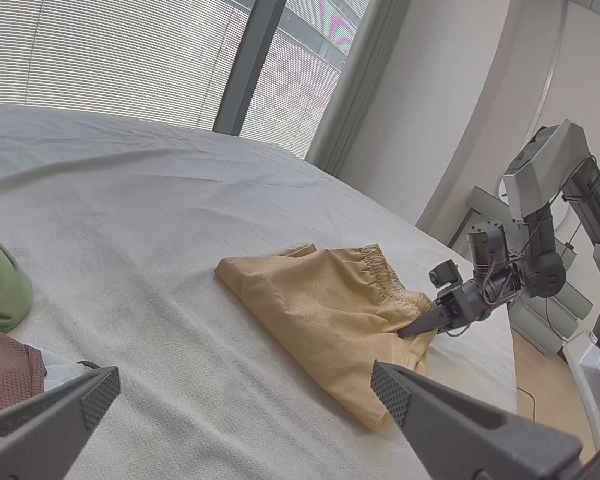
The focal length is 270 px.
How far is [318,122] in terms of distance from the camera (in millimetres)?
1934

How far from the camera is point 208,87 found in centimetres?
127.4

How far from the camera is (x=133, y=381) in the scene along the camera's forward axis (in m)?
0.167

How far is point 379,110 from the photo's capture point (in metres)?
2.052

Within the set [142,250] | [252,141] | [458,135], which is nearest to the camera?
[142,250]

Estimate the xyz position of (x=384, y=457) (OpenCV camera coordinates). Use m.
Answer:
(0.086, 0.196, 0.208)

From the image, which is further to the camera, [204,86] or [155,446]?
[204,86]

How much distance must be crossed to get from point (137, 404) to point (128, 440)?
2.8cm

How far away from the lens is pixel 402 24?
5.888ft

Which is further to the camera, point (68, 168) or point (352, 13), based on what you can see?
point (352, 13)

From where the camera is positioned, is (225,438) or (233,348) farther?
(233,348)

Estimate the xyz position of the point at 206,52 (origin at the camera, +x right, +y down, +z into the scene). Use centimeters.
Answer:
(-43.3, -96.0, 114.3)

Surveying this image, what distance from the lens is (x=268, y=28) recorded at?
1193 mm

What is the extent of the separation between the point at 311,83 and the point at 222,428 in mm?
1921

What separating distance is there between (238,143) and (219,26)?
2.110 feet

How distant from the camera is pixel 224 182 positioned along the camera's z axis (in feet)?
2.058

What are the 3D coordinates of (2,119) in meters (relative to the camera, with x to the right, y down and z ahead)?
(-0.770, -0.330, 0.400)

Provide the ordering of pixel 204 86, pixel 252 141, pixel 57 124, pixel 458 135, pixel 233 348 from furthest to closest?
pixel 458 135 → pixel 252 141 → pixel 204 86 → pixel 57 124 → pixel 233 348

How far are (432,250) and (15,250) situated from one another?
1.081 m

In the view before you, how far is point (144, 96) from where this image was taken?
3.344ft

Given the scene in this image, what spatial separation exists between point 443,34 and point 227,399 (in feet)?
8.310

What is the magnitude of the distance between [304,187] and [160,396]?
0.839 metres

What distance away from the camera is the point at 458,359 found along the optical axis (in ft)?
1.333
